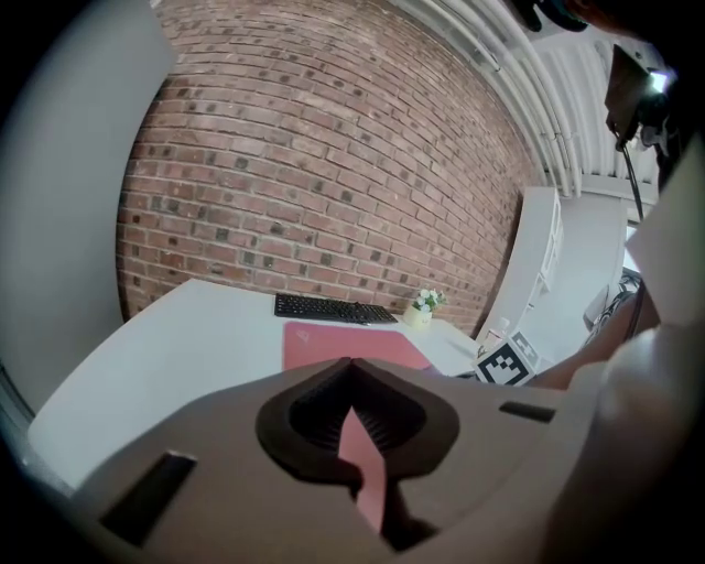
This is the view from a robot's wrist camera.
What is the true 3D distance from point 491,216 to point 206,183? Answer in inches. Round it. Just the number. 58
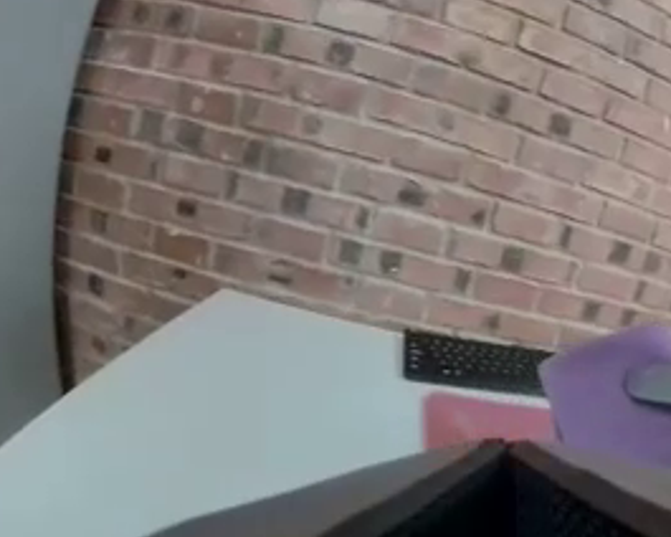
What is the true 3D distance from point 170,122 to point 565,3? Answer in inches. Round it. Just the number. 26
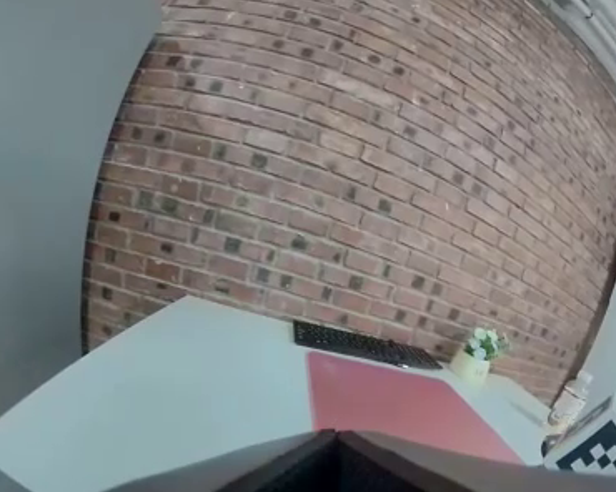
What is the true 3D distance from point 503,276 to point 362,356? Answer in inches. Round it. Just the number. 25
